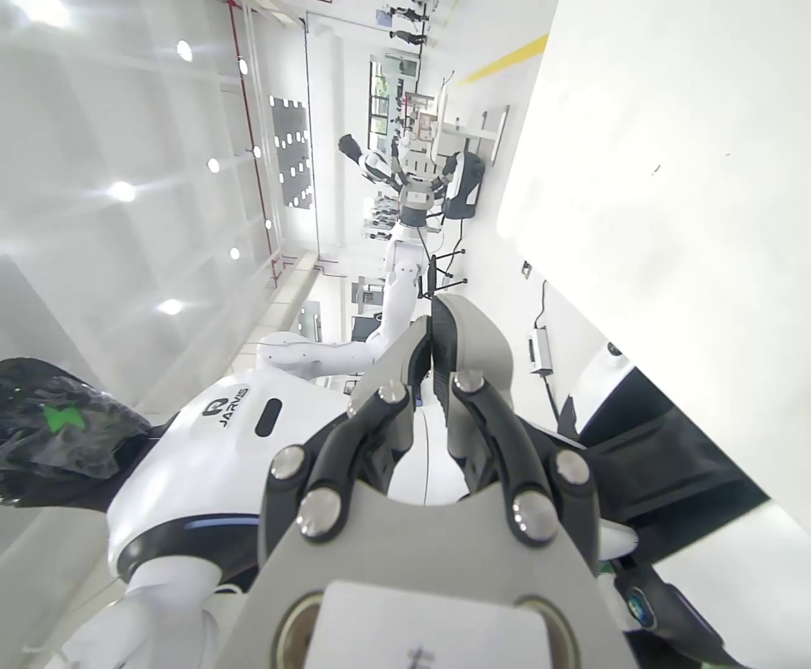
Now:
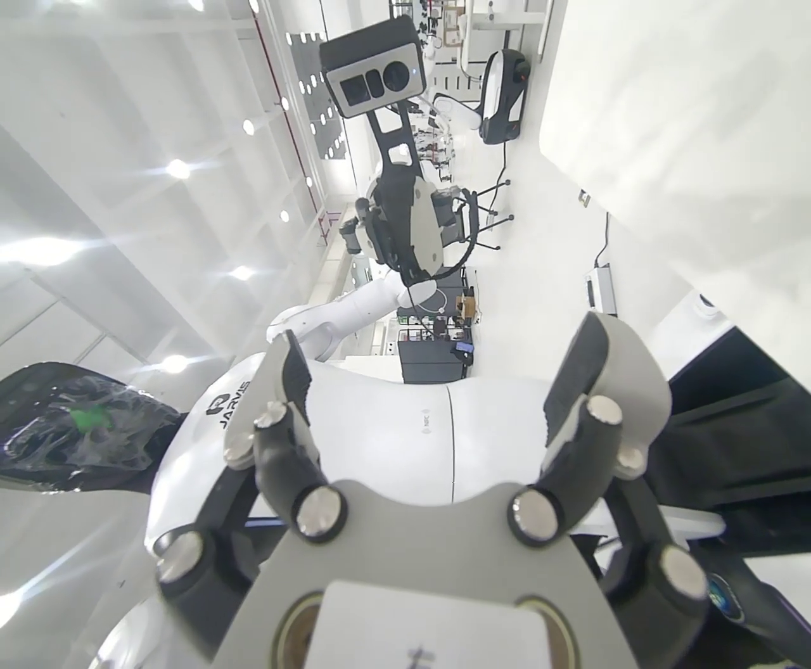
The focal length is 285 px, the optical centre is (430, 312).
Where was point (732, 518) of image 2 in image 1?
[641, 532]
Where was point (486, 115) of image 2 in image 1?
[448, 196]
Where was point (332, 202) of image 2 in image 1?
[289, 246]
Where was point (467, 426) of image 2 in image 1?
[442, 438]
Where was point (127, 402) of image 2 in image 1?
[103, 406]
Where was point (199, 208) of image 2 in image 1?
[136, 232]
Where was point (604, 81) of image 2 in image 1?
[541, 197]
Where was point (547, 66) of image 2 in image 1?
[499, 169]
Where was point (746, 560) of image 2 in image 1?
[654, 566]
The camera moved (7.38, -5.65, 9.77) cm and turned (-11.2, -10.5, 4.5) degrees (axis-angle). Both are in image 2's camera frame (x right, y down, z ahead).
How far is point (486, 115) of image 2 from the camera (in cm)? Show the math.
In image 1: (448, 196)
Lens distortion: small
Corrected for the turn = (448, 196) rotated by (11.2, 10.5, -4.5) degrees = (494, 116)
Disparity in x = 494 - 486 = 8 px, too small to triangulate
Depth by eye ≈ 258.8 cm
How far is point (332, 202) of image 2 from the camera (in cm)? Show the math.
In image 1: (289, 246)
Lens distortion: small
Corrected for the turn = (289, 246) rotated by (11.2, 10.5, -4.5) degrees = (336, 200)
Disparity in x = 336 - 332 = 4 px, too small to triangulate
Depth by eye ≈ 769.6 cm
